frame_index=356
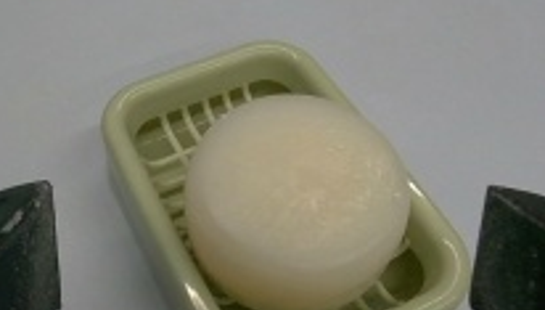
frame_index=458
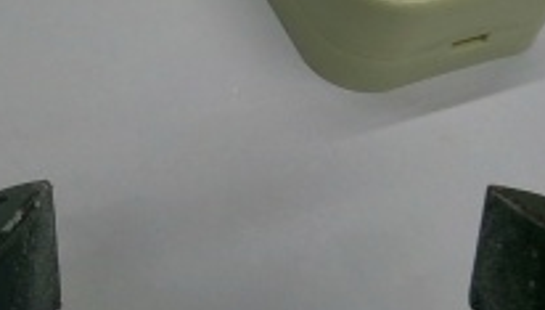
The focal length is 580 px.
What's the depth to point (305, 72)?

17.8 centimetres

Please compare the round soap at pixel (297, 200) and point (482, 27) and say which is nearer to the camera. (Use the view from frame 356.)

the round soap at pixel (297, 200)

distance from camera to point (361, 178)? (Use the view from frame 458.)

16.1 centimetres

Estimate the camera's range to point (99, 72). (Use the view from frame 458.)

16.5 centimetres

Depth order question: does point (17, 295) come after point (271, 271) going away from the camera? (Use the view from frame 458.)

nope

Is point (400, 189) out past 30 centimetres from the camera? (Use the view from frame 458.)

nope

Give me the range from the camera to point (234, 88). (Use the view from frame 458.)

17.0 centimetres

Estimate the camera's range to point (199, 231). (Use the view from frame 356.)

16.1 centimetres

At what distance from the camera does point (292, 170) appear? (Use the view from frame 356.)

16.4 centimetres

